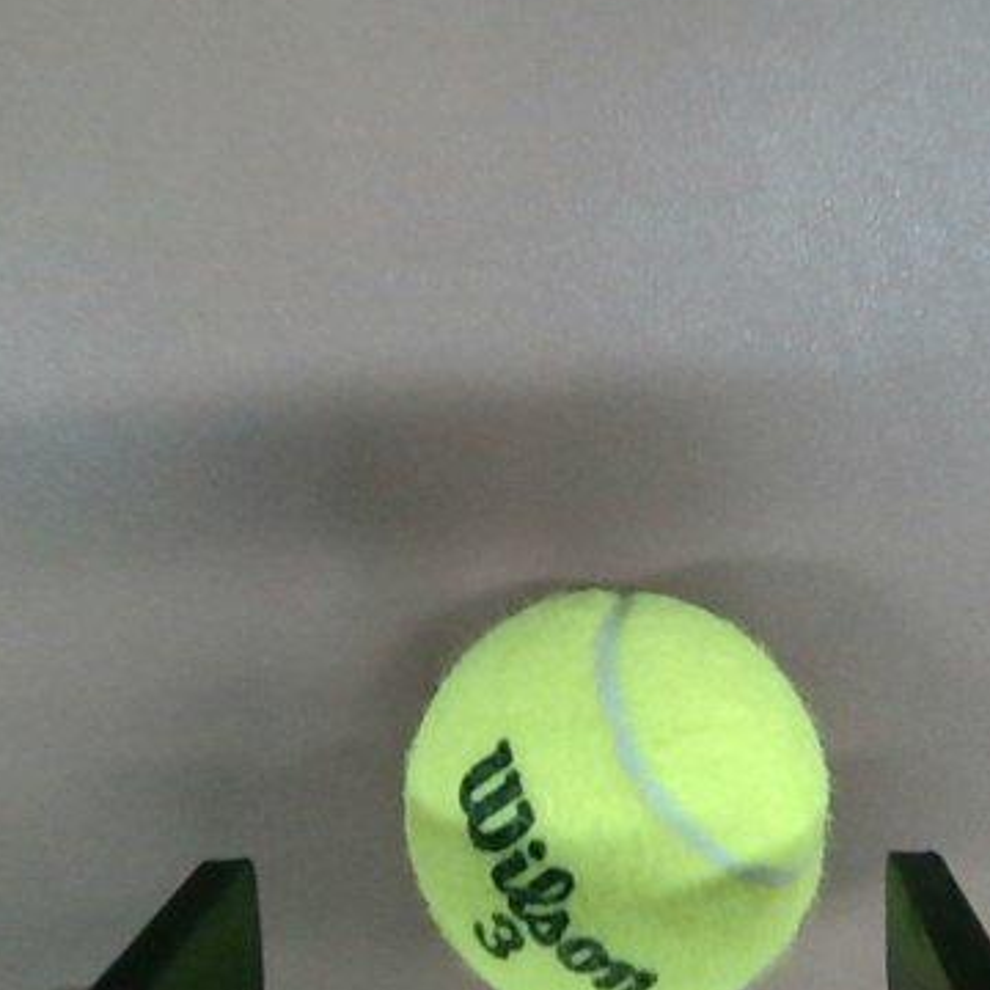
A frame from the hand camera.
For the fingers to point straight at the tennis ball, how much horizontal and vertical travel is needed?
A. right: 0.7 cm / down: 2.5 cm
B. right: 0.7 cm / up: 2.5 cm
B.
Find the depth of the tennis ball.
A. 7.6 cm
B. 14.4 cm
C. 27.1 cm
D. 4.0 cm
B.
